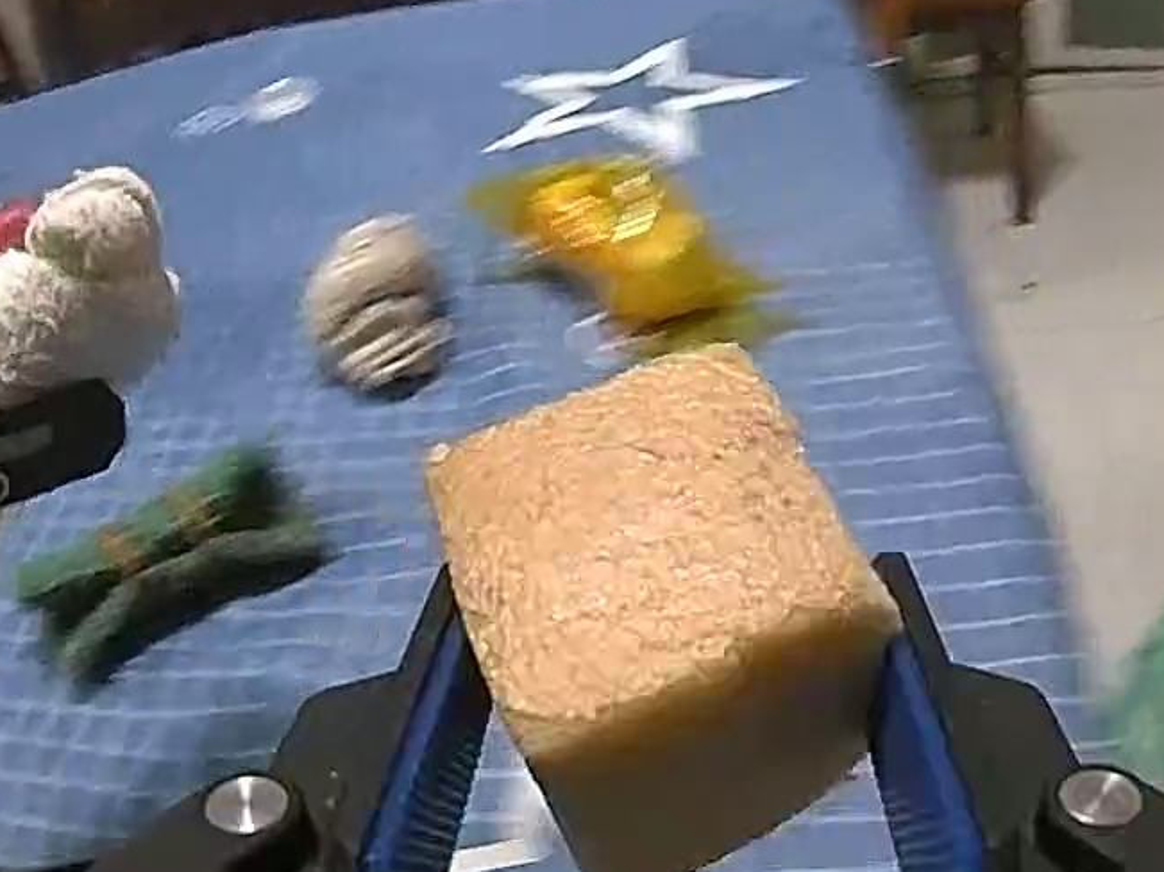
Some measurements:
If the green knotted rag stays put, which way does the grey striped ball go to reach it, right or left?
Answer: Left.
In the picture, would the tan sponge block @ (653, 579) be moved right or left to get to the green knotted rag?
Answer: Left.
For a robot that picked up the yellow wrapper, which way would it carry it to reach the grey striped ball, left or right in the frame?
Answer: Left.
